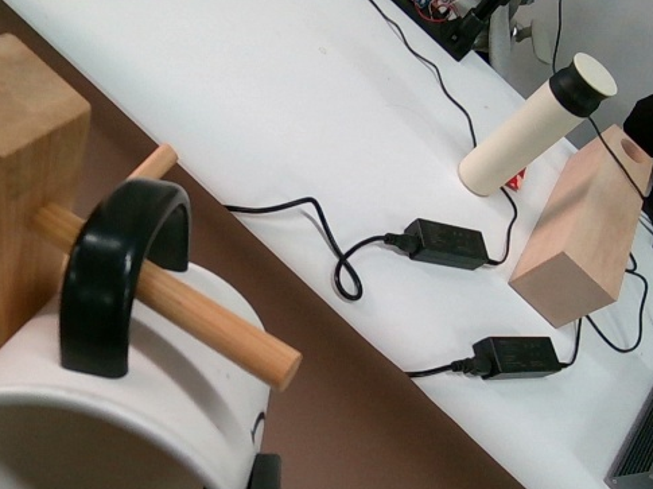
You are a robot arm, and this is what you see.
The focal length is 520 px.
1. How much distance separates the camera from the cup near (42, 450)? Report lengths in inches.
Approximately 7.0 inches
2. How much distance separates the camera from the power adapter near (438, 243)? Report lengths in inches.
Approximately 24.9 inches
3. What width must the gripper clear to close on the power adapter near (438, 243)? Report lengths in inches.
Approximately 2.1 inches
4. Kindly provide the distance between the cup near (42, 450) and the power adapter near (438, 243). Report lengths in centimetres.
Approximately 54.3 centimetres
